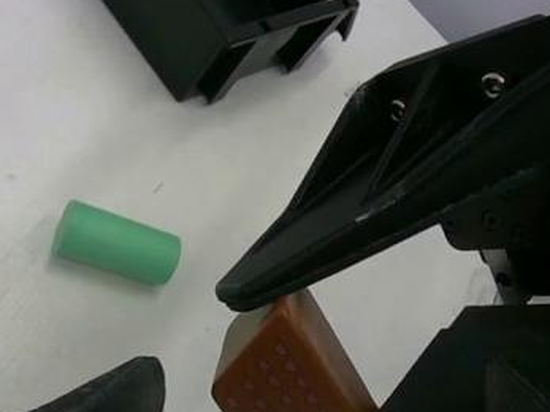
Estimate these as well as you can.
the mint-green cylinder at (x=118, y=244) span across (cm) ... 3.0
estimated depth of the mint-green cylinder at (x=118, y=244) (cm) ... 32.3
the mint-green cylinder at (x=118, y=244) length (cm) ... 6.3
